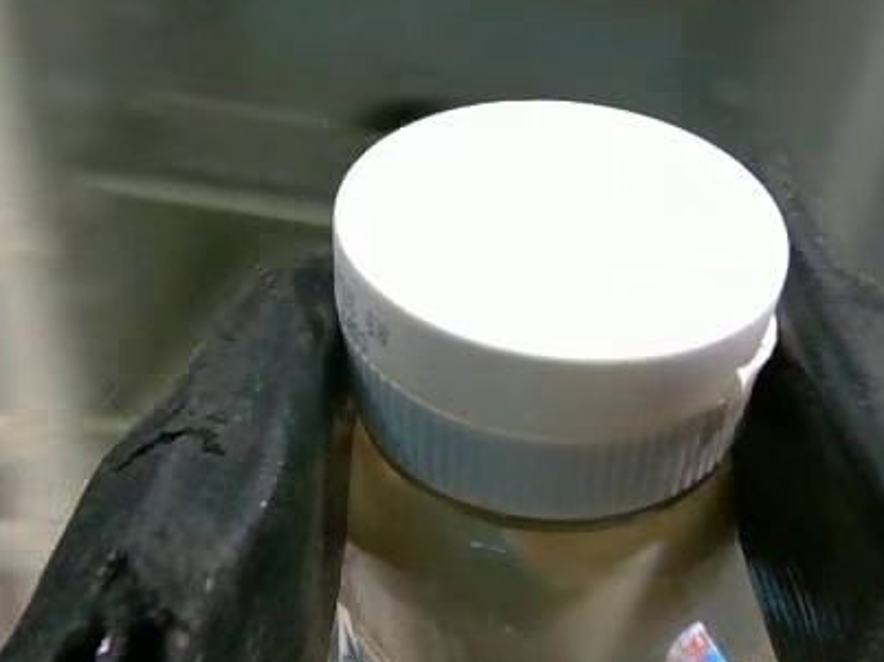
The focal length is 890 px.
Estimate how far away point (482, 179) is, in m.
0.078
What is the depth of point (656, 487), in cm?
6.8
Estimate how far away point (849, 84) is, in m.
0.360
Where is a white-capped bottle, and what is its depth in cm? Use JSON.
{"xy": [561, 271], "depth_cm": 6.8}
